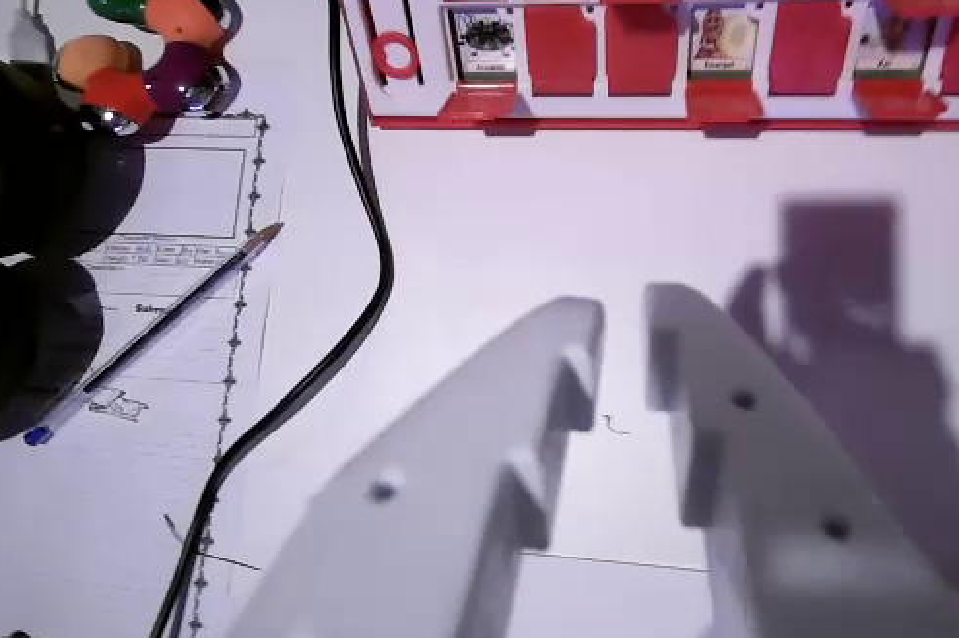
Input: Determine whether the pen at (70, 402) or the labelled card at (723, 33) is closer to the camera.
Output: The labelled card, I think.
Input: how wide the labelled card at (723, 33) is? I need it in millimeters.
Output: Just about 24 mm.
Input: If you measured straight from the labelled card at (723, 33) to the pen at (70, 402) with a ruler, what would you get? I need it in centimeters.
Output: About 31.7 cm.
